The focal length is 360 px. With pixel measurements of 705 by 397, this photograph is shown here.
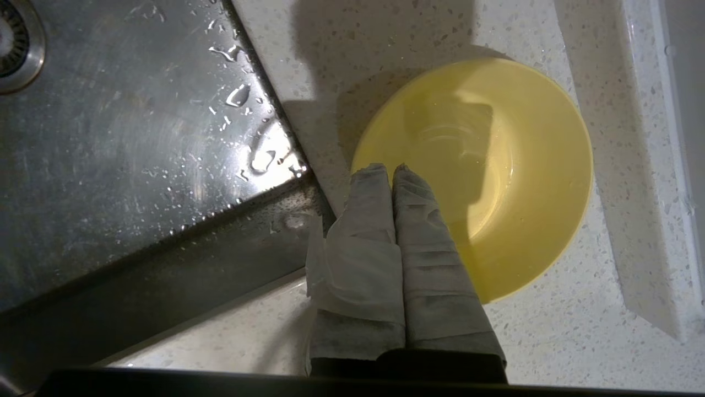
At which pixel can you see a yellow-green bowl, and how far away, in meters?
(496,171), 0.208 meters

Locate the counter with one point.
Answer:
(418, 50)

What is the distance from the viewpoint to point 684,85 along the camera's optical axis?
0.551ft

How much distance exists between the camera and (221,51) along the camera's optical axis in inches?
14.88

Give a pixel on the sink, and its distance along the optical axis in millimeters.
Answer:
(121, 138), 392 millimeters

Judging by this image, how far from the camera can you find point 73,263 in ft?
1.373

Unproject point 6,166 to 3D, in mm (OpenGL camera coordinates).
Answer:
(-387, 37, -387)

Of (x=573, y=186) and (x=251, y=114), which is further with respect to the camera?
(x=251, y=114)

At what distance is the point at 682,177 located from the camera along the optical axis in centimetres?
18.5

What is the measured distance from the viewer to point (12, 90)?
1.217 feet

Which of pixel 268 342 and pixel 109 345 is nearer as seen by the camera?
pixel 268 342

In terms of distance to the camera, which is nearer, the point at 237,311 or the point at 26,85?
the point at 237,311

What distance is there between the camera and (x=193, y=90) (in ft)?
1.268

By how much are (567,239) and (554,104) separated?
0.069m

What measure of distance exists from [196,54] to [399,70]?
0.917ft

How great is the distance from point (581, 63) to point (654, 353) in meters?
0.238

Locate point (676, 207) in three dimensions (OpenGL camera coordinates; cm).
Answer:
(17.6, -0.4, -19.1)

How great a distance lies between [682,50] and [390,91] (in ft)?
0.452

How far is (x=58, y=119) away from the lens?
0.381 m

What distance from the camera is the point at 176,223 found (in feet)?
1.374
